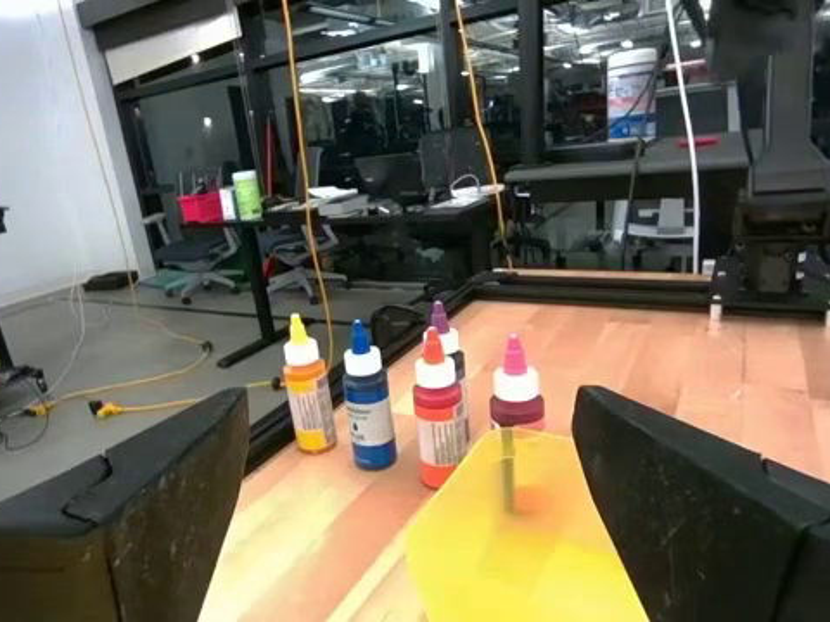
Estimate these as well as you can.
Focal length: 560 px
The forward offset of the small bottle @ (367, 377) from the gripper's fingertips along the tool axis is 29.7 cm.
With respect to the gripper tips, the lateral displacement of the yellow tray @ (521, 564) is 8.4 cm right.
From the hand's current position, the small bottle @ (367, 377) is to the left.
The fingertips would draw level with the yellow tray @ (521, 564) after a forward move of 17.3 cm.
